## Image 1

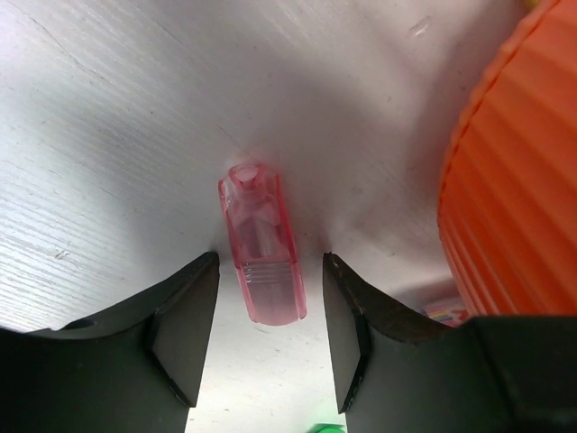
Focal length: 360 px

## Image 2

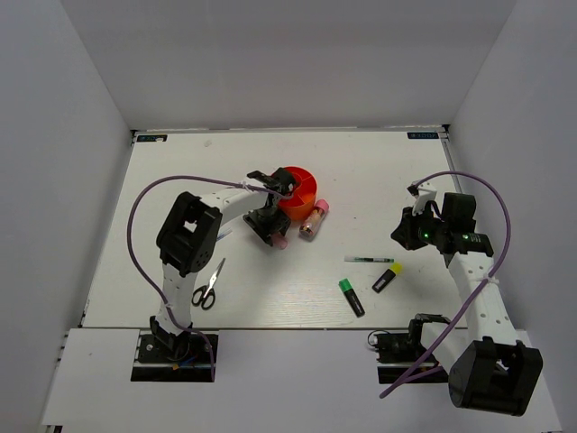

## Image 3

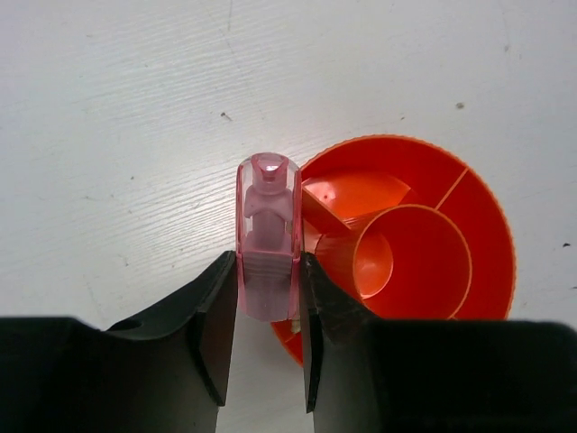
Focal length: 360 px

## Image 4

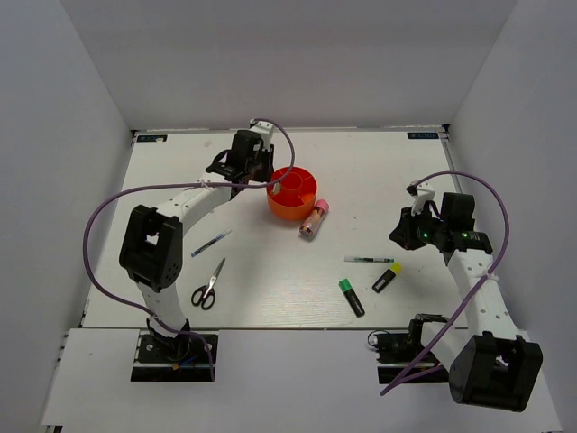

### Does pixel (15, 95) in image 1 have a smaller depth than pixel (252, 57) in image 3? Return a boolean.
true

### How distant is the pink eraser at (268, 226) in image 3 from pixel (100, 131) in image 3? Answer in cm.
21.2

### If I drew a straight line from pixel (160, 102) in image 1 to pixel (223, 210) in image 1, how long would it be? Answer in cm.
4.3

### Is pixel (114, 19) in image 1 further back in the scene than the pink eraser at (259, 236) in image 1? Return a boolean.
false

